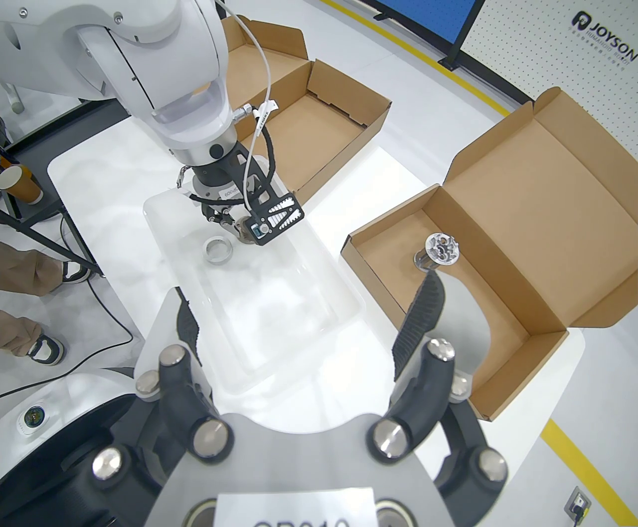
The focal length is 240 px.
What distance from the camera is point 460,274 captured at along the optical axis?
17.20 inches

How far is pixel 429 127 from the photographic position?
4.287 feet

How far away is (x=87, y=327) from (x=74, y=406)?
24.00 inches

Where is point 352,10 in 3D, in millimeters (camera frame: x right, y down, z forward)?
(252, -1699, 1511)

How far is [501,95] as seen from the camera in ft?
4.590

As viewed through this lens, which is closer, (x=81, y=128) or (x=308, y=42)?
(x=81, y=128)

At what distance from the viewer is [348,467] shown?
0.051 meters

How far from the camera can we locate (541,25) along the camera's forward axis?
1.038m

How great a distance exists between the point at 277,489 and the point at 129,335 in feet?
4.317

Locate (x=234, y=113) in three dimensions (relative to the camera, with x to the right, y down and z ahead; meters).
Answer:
(-0.092, -0.164, 0.263)

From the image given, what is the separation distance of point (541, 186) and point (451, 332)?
19.24 inches

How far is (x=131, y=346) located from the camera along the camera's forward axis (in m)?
1.011

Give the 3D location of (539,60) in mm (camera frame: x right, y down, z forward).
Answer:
(1204, -1069, 1131)

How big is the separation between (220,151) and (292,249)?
21.4 cm

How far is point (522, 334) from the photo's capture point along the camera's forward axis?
15.92 inches

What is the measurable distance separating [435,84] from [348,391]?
1822 millimetres

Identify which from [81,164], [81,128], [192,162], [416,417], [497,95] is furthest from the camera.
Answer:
[497,95]

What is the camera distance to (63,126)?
29.03 inches

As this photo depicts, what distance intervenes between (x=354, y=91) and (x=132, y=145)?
0.491m

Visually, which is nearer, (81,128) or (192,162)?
(192,162)

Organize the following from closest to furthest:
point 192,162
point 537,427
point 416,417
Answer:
point 416,417 → point 192,162 → point 537,427

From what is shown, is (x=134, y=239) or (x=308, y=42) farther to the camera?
(x=308, y=42)

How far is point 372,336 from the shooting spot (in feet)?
1.285
